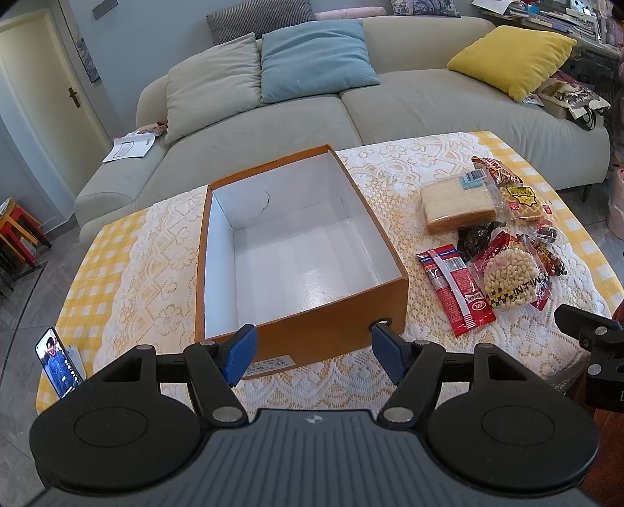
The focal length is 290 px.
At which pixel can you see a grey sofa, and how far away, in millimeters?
[429, 105], 720 millimeters

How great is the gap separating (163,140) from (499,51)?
138.4 centimetres

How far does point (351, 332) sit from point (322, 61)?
0.99 meters

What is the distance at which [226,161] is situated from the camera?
2.511ft

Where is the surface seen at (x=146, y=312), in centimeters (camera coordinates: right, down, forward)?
(-29.5, 9.1, 45.0)

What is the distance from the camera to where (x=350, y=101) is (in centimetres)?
84.9

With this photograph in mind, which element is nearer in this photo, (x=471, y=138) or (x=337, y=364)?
(x=337, y=364)

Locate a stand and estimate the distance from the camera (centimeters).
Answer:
[76,359], 39.8 centimeters

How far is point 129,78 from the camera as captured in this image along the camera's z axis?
1.15 m

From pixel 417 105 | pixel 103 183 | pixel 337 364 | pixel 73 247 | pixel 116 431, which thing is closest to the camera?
pixel 116 431

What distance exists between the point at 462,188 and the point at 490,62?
0.79 metres

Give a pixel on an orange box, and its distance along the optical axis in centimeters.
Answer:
(335, 320), 26.7 centimeters

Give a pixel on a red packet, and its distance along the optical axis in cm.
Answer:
(456, 289), 34.1 cm

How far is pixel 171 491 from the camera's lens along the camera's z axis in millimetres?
35

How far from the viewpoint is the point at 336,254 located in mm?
434

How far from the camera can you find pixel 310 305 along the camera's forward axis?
0.39 meters

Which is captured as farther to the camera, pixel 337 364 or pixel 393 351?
pixel 337 364

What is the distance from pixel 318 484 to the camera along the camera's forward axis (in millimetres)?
41

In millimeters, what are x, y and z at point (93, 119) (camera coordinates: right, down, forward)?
(-2199, -1420, 2032)

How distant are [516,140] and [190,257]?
0.91 metres

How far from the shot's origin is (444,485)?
0.121 feet
